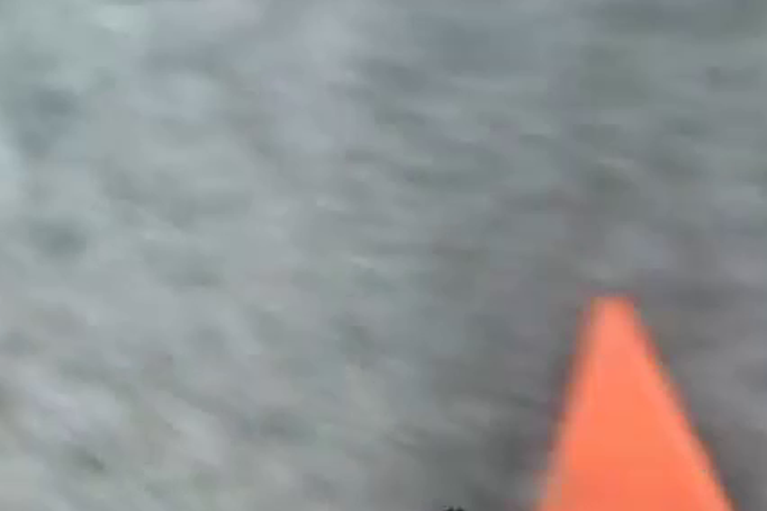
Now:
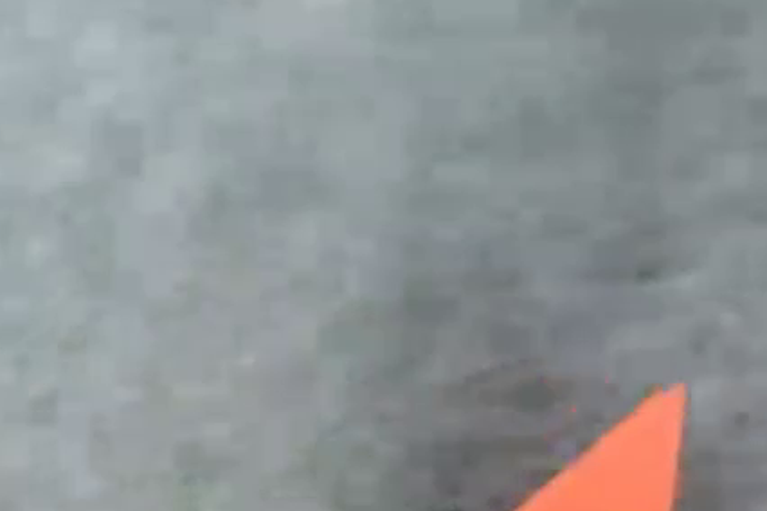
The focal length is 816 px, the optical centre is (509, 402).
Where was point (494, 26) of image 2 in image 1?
out of view
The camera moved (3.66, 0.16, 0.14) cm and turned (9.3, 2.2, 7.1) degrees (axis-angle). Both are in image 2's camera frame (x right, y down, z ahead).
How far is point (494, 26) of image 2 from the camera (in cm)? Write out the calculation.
In image 1: out of view, so can't triangulate
Depth ≈ 10.8 cm
